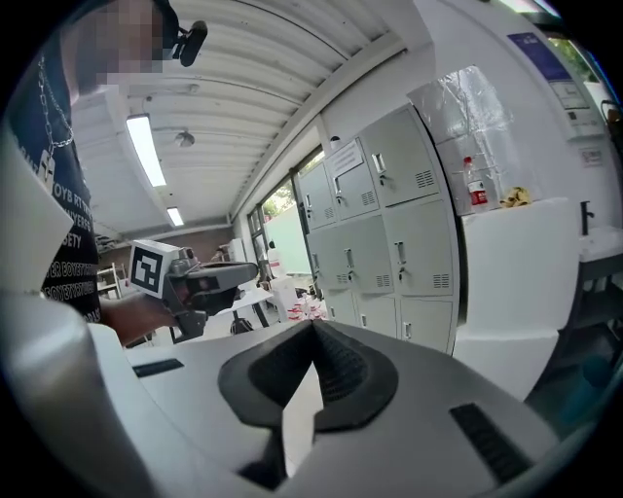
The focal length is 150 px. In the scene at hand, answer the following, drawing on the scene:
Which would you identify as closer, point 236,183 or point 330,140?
point 330,140

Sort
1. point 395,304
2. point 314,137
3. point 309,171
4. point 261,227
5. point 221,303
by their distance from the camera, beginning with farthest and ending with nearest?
point 261,227, point 314,137, point 309,171, point 395,304, point 221,303

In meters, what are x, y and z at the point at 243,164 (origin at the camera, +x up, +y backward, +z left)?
(1.506, -2.318, 1.256)

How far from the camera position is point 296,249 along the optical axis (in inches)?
109.84

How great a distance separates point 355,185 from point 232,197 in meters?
3.759

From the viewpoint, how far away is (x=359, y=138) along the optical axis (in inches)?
26.68

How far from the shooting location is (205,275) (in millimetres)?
183

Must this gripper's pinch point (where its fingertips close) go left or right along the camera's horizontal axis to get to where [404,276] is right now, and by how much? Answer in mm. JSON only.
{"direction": "right", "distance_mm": 460}

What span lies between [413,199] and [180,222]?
4531 millimetres

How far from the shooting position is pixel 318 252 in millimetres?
1032

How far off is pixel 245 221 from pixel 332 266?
398.0cm

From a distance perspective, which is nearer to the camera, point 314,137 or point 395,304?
point 395,304

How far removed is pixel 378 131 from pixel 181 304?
3.121 feet

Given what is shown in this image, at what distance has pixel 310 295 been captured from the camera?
260.8cm

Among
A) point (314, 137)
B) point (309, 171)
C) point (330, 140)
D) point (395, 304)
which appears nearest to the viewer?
point (395, 304)

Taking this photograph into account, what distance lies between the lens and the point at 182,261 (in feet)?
0.608

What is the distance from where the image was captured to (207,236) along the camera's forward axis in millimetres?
4078

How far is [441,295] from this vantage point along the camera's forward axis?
1.728ft

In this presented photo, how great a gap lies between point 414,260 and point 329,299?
0.707 metres

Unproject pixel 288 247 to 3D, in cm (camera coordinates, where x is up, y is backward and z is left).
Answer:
(0.2, -298.4, 50.3)

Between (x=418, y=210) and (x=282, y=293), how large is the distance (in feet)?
6.854

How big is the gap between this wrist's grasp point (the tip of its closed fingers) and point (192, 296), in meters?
0.192

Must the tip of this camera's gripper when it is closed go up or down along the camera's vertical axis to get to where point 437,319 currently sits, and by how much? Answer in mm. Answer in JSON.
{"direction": "down", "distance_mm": 298}

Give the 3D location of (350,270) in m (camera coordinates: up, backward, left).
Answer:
(-0.140, -0.859, -0.227)

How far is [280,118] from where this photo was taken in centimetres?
150.7

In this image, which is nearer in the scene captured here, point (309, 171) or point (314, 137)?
point (309, 171)

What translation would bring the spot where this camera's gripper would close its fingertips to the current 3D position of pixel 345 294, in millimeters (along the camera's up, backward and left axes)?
(-272, -877, -229)
